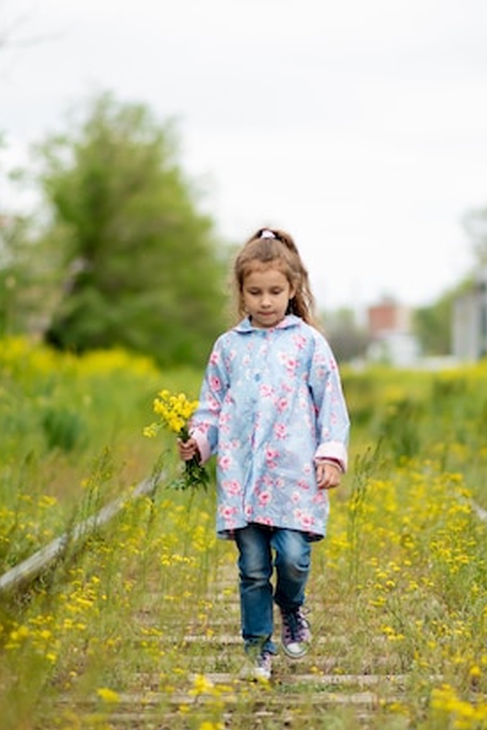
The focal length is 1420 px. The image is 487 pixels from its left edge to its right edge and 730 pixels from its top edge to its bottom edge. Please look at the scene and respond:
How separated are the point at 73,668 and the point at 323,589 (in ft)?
6.31

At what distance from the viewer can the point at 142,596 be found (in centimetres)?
608

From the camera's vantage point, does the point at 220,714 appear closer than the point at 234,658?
Yes

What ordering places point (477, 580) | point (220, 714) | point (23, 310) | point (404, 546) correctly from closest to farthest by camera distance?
point (220, 714) → point (477, 580) → point (404, 546) → point (23, 310)

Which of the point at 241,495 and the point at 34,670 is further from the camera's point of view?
the point at 241,495

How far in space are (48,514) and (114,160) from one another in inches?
1336

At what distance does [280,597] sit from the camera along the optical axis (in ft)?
17.8

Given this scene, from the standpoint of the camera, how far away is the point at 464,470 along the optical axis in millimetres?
10486

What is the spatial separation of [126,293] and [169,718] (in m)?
36.2

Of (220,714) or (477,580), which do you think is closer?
(220,714)

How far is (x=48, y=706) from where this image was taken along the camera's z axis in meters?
4.31

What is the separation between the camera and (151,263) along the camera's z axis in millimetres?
40970

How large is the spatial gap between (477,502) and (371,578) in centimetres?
255

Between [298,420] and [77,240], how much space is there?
3529cm

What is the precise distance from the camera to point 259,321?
5403 mm

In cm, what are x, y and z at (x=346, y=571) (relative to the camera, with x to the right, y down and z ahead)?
(49, 99, 681)

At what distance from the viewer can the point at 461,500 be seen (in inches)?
332

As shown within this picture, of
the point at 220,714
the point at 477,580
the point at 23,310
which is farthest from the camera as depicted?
the point at 23,310

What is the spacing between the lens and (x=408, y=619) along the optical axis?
18.4ft

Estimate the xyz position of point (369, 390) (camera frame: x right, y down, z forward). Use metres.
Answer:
(2.70, 0.55, 30.45)

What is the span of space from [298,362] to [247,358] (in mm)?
194

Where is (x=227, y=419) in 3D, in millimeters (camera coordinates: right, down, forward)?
(-60, 203, 5346)

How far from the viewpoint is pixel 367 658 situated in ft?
17.4
